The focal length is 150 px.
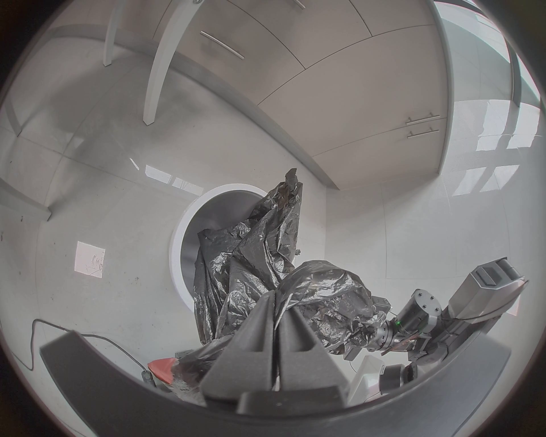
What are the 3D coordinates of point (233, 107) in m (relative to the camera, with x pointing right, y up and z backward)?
(-0.169, 0.482, -0.533)

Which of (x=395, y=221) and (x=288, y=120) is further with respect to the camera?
(x=395, y=221)

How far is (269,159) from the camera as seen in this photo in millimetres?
657

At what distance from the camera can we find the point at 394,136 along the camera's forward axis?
466 mm

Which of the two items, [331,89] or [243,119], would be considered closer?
[331,89]

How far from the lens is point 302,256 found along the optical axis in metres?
0.78

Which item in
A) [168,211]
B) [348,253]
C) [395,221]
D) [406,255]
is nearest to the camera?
[168,211]

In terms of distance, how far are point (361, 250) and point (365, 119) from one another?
2.288 feet

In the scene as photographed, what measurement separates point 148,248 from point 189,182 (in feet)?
0.71

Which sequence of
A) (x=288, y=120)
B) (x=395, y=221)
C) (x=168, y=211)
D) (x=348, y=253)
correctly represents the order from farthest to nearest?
(x=348, y=253), (x=395, y=221), (x=288, y=120), (x=168, y=211)

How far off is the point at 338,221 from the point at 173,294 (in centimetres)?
97.3

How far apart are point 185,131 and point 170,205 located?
247 millimetres

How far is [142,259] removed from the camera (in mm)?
280

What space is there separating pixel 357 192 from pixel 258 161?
0.70m

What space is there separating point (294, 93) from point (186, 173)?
0.44 m

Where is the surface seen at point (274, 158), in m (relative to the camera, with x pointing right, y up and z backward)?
(0.009, 0.293, -0.689)

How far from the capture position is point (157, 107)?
31.3cm

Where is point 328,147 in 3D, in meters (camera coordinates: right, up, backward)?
(0.261, 0.337, -0.633)

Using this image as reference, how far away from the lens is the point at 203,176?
1.401 feet

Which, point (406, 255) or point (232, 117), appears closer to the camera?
point (232, 117)

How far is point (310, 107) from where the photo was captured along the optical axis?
453 mm

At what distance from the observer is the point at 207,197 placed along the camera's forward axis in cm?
19.1

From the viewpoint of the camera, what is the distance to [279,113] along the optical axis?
500 mm
